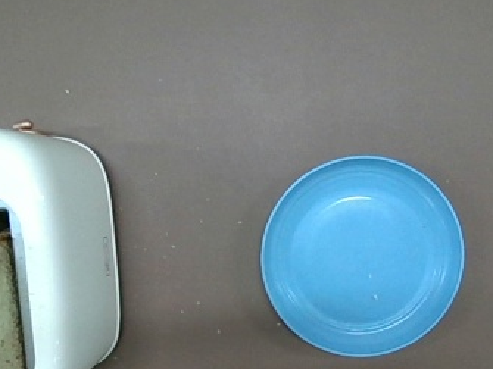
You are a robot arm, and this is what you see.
Is the width of the blue plate above 0.1m?
=> Yes.
Given the blue plate and the white toaster, return the one closer to the camera.
=> The white toaster.
